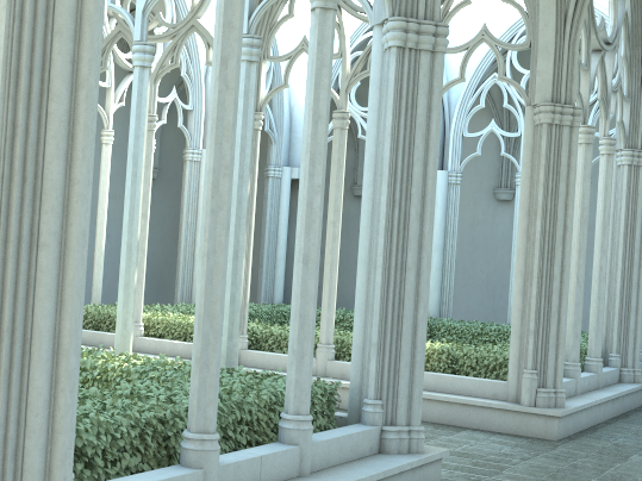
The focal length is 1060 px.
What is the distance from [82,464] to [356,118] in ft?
60.7

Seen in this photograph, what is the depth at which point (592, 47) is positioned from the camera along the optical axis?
15.5 meters

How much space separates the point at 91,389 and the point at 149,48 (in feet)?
15.2

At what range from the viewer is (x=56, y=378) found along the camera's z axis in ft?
16.8

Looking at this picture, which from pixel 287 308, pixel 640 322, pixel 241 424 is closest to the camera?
pixel 241 424

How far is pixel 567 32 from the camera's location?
1333 centimetres

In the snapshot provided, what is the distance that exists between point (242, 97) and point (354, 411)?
3149 millimetres

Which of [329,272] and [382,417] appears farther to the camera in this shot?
[329,272]

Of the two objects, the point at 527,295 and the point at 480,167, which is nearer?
the point at 527,295

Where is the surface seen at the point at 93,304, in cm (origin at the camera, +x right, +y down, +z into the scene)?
(-399, 112, 1826)

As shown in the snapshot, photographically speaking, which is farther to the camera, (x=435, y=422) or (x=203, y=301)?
(x=435, y=422)

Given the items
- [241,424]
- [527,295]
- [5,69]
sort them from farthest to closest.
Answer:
[527,295] > [241,424] > [5,69]

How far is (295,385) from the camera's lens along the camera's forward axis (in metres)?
7.80

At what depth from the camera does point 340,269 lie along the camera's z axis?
28813 millimetres

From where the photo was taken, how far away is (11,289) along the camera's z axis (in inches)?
197

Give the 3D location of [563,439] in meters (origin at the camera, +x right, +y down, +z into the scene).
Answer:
(2.91, 2.41, 13.04)

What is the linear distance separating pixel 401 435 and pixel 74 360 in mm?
4541

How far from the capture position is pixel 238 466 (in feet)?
23.0

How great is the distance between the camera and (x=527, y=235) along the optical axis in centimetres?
1346

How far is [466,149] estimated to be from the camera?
27361 mm

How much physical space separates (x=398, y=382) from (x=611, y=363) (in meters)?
9.02

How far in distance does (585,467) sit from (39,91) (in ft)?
26.3

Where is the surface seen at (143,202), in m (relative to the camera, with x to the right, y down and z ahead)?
(-2.77, -0.59, 16.30)
